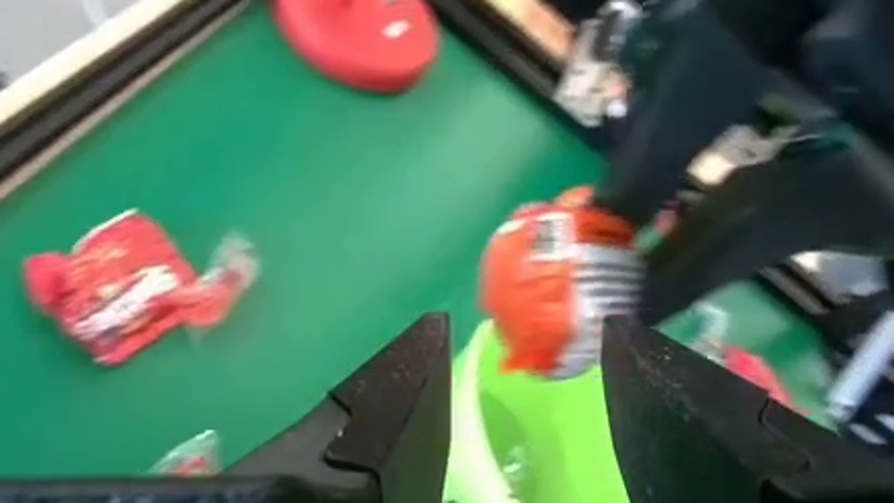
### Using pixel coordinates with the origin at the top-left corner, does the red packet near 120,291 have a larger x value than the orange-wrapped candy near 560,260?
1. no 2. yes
1

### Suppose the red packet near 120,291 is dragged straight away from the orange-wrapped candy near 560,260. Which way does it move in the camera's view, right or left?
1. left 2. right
1

